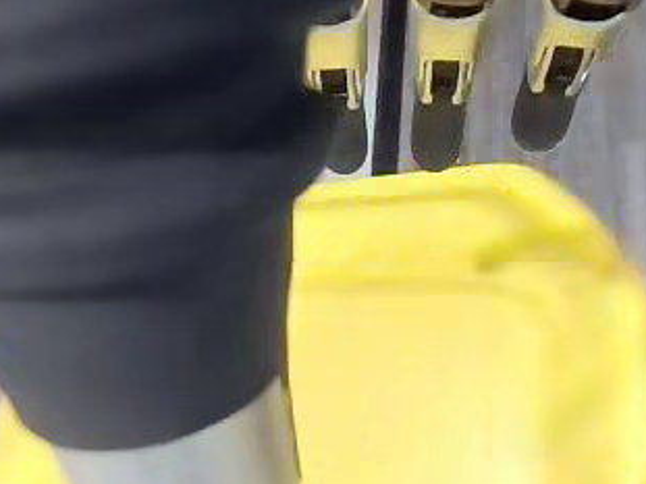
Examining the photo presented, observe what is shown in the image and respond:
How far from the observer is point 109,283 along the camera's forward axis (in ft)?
0.176

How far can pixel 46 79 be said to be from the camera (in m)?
0.046

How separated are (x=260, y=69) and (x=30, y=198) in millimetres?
21

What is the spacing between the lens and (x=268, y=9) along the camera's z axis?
0.053 meters

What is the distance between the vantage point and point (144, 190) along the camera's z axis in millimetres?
52

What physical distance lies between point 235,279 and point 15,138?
0.021 meters

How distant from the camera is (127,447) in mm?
61

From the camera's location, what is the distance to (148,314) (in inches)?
2.21

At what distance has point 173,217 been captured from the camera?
53 mm

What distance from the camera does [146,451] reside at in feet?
0.200

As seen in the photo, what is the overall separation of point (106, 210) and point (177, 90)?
0.011 metres

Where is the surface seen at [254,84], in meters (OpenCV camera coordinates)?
(-0.006, -0.013, 0.054)

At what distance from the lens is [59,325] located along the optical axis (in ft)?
0.182

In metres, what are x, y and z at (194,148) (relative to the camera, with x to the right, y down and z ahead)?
(-0.010, -0.008, 0.053)

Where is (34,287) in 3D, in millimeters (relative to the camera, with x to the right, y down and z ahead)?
(-24, 4, 53)

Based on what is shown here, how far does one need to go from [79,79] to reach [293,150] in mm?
20
